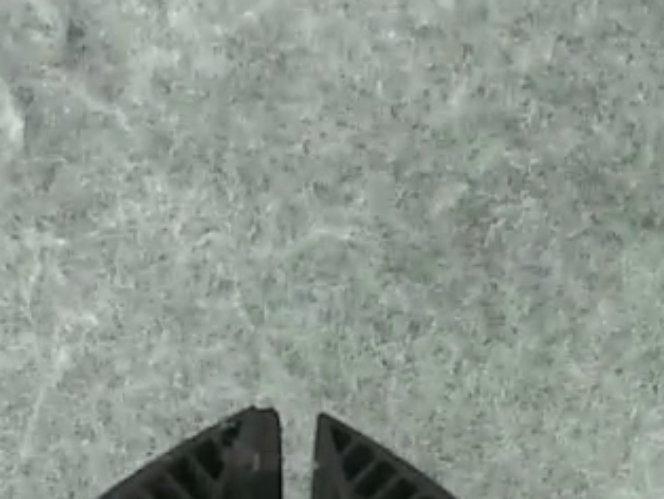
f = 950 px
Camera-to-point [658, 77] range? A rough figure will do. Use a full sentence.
From where the picture was taken, point [658, 77] is about 209 millimeters away.

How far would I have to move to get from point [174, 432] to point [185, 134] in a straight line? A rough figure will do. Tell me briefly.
Straight-line distance, point [174, 432] to point [185, 134]: 62 millimeters.

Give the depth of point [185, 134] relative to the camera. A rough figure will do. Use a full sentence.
Relative to the camera, point [185, 134] sits at a depth of 196 millimeters.

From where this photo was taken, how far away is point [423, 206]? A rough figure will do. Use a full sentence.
The estimated depth of point [423, 206] from the camera is 203 millimeters.

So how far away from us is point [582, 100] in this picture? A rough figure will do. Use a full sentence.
The depth of point [582, 100] is 207 millimeters.

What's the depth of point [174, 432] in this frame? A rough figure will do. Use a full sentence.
From where the picture was taken, point [174, 432] is about 198 millimeters away.

